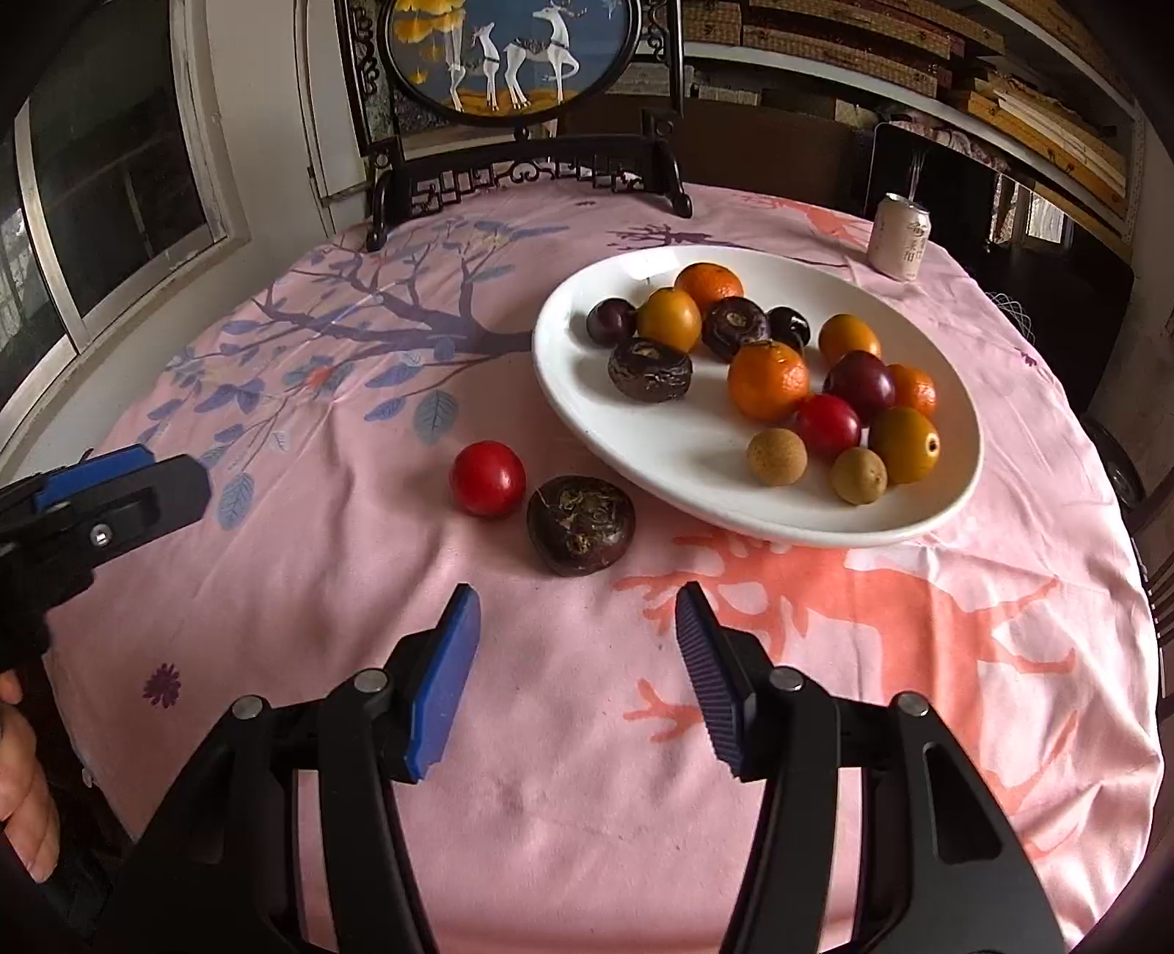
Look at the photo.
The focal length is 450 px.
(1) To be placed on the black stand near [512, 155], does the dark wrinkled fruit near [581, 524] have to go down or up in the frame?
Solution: up
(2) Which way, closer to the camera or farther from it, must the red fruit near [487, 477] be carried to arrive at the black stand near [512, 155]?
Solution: farther
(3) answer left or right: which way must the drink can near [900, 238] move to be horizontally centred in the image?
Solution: left
